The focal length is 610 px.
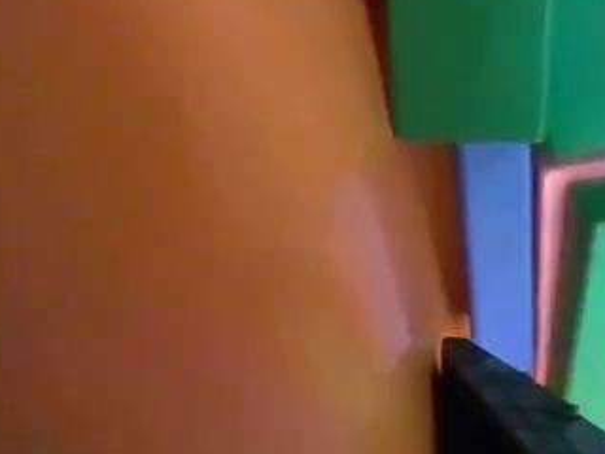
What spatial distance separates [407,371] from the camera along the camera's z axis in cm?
8.2

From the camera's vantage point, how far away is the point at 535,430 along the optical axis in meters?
0.07

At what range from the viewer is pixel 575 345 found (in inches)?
4.12

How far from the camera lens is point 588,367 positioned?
10.7cm

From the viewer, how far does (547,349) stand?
111mm
